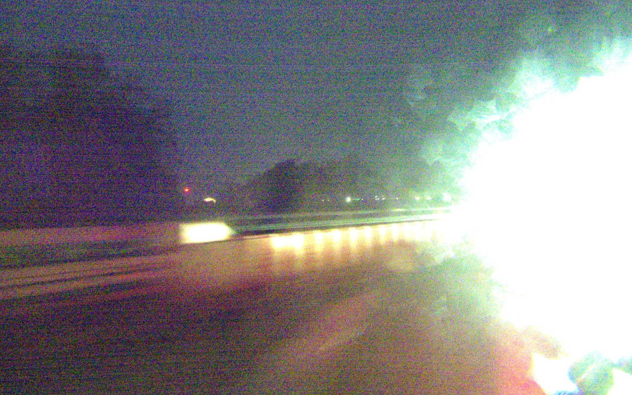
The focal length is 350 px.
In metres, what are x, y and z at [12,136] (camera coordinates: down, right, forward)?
(-3.48, -18.10, 20.06)

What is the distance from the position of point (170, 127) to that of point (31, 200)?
110 ft

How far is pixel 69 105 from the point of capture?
29723mm

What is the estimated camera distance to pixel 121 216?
4844 cm

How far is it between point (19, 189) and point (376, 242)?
22.6 metres

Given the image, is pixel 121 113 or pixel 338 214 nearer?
pixel 338 214

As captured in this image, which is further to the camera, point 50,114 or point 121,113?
point 121,113

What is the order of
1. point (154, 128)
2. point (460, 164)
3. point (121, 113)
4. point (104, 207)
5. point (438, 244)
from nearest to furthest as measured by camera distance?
point (438, 244), point (460, 164), point (104, 207), point (121, 113), point (154, 128)

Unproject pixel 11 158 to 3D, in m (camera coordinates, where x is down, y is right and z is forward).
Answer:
(-2.22, -18.03, 19.98)

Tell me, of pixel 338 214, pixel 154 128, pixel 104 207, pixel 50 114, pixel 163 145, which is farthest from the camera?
pixel 163 145

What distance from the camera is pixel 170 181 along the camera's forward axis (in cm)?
4711

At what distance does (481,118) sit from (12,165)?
2497 centimetres

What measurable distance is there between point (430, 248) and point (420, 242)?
453mm

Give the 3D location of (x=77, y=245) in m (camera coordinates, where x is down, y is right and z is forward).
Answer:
(0.58, -2.96, 4.23)

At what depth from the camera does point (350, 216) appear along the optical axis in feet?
64.4

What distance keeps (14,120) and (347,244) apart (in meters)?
25.3

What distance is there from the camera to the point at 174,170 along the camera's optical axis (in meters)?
53.0

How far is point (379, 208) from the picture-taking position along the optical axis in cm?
2000

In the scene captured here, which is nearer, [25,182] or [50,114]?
[25,182]

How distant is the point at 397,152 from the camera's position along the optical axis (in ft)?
8.06

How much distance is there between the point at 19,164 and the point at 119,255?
19291 mm

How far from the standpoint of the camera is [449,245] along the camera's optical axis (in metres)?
8.88

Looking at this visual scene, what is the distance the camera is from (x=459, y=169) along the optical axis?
42.4 ft
